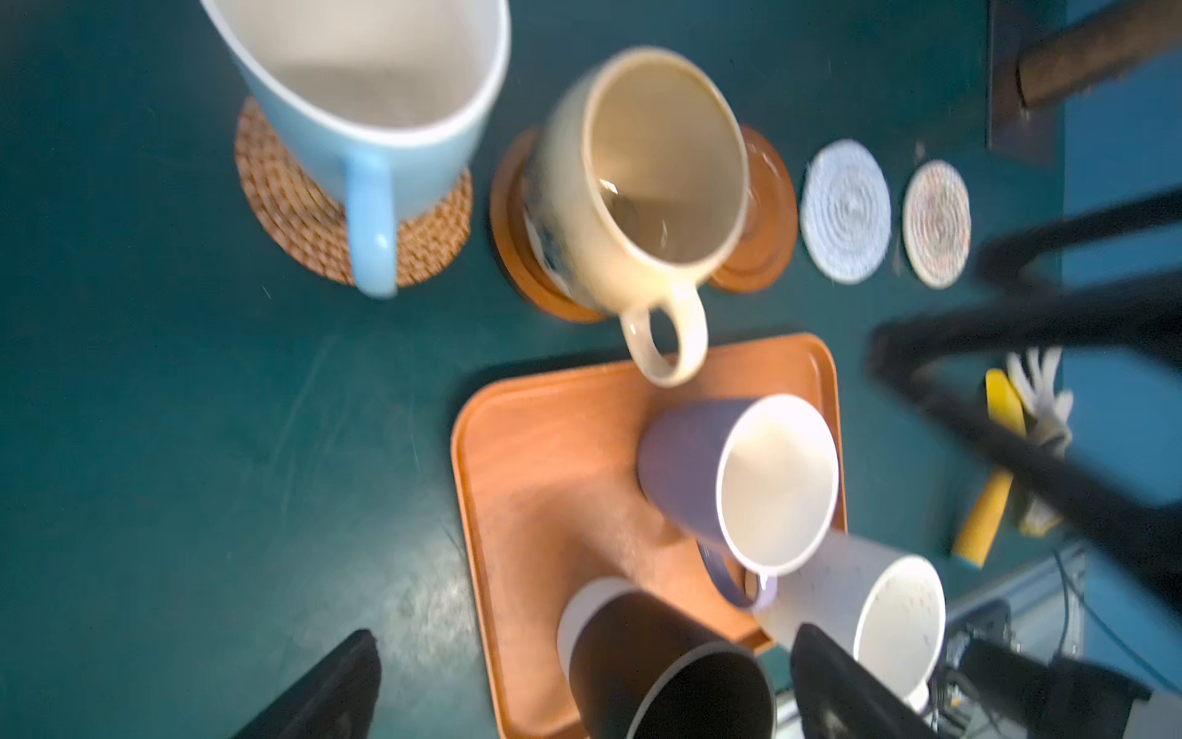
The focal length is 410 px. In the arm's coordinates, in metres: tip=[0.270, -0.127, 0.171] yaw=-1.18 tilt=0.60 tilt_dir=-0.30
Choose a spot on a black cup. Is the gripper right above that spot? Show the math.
Black cup: at (659, 678)
Spot straight below the gripper: (478, 472)
Gap right in the picture: about 0.058 m
Gap up in the picture: about -0.068 m
Picture right, in the arm's axes = (cos(yaw), sin(yaw)) = (cos(-1.18), sin(-1.18)) = (0.381, -0.925)
Picture up, in the arm's axes = (-sin(yaw), cos(yaw)) = (0.925, 0.381)
Move = gap right * picture right + gap up * picture up = 0.058 * (0.381, -0.925) + (-0.068) * (0.925, 0.381) = (-0.041, -0.080) m
New position = tip + move = (0.270, -0.127) + (-0.041, -0.080) = (0.229, -0.207) m
Length of the move = sqrt((-0.041)^2 + (-0.080)^2) = 0.090 m
Lined up (within 0.02 m)? 0.090 >= 0.02, so no
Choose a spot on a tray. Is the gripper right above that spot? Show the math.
Tray: at (560, 519)
Spot straight below the gripper: (478, 472)
Gap right in the picture: about 0.050 m
Gap up in the picture: about -0.033 m
Picture right, in the arm's axes = (cos(yaw), sin(yaw)) = (cos(-1.18), sin(-1.18)) = (0.381, -0.925)
Picture up, in the arm's axes = (-sin(yaw), cos(yaw)) = (0.925, 0.381)
Move = gap right * picture right + gap up * picture up = 0.050 * (0.381, -0.925) + (-0.033) * (0.925, 0.381) = (-0.011, -0.059) m
New position = tip + move = (0.270, -0.127) + (-0.011, -0.059) = (0.259, -0.186) m
Length of the move = sqrt((-0.011)^2 + (-0.059)^2) = 0.060 m
Lined up (within 0.02 m)? 0.060 >= 0.02, so no
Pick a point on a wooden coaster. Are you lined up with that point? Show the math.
Wooden coaster: at (761, 257)
Spot straight below the gripper: (478, 472)
Gap right in the picture: about 0.206 m
Gap up in the picture: about 0.133 m
Picture right, in the arm's axes = (cos(yaw), sin(yaw)) = (cos(-1.18), sin(-1.18)) = (0.381, -0.925)
Picture up, in the arm's axes = (-sin(yaw), cos(yaw)) = (0.925, 0.381)
Move = gap right * picture right + gap up * picture up = 0.206 * (0.381, -0.925) + 0.133 * (0.925, 0.381) = (0.202, -0.140) m
New position = tip + move = (0.270, -0.127) + (0.202, -0.140) = (0.472, -0.267) m
Length of the move = sqrt(0.202^2 + (-0.140)^2) = 0.246 m
Lined up (within 0.02 m)? 0.246 >= 0.02, so no
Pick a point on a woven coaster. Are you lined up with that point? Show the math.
Woven coaster: at (297, 214)
Spot straight below the gripper: (478, 472)
Gap right in the picture: about -0.085 m
Gap up in the picture: about 0.126 m
Picture right, in the arm's axes = (cos(yaw), sin(yaw)) = (cos(-1.18), sin(-1.18)) = (0.381, -0.925)
Picture up, in the arm's axes = (-sin(yaw), cos(yaw)) = (0.925, 0.381)
Move = gap right * picture right + gap up * picture up = -0.085 * (0.381, -0.925) + 0.126 * (0.925, 0.381) = (0.084, 0.127) m
New position = tip + move = (0.270, -0.127) + (0.084, 0.127) = (0.354, 0.000) m
Length of the move = sqrt(0.084^2 + 0.127^2) = 0.152 m
Lined up (within 0.02 m)? 0.152 >= 0.02, so no
